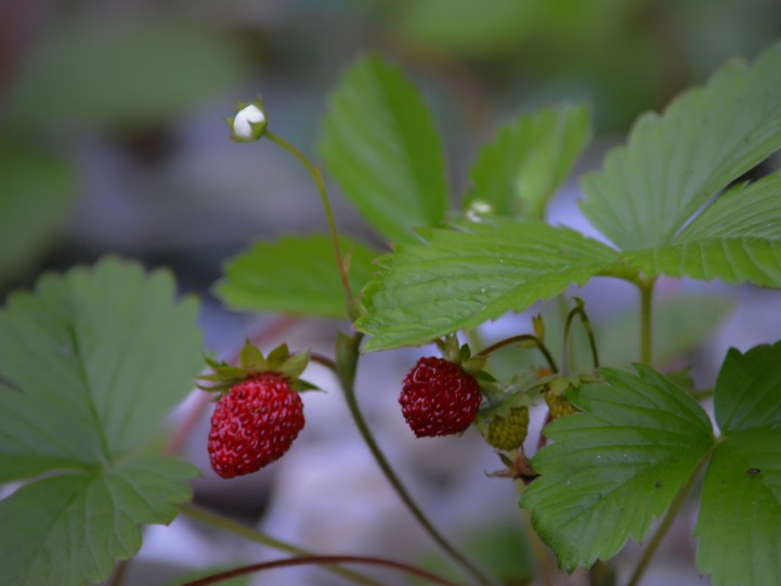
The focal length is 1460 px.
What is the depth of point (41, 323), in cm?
23.4
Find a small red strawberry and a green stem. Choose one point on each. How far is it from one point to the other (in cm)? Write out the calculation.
Small red strawberry: at (255, 409), depth ≈ 18.7 cm
Green stem: at (326, 212), depth ≈ 18.9 cm
Offset across the image ≈ 2.7 cm
Depth offset = 18.9 − 18.7 = 0.2 cm
Total distance = √(offset across the image² + depth offset²) = √(2.7² + 0.2²) = 2.7 cm
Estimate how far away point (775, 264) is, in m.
0.17
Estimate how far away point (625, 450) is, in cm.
18.4
